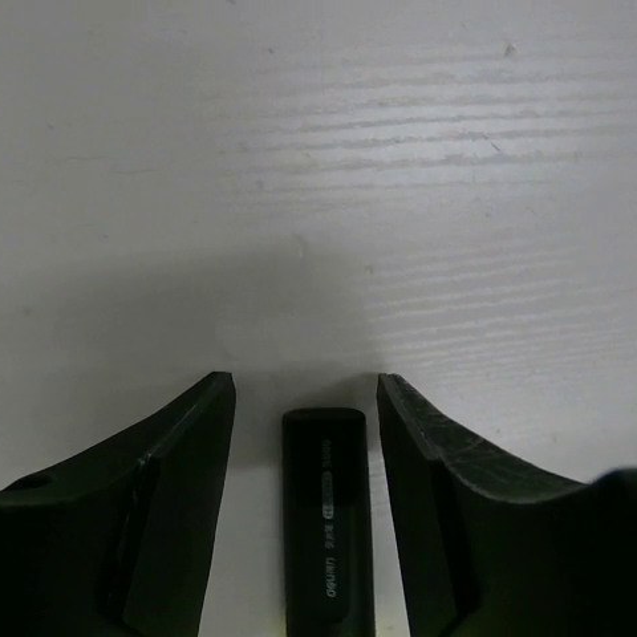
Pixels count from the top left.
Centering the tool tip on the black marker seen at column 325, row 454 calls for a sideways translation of 0.006 meters to the right.
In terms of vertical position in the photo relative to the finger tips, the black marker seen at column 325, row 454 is further down.
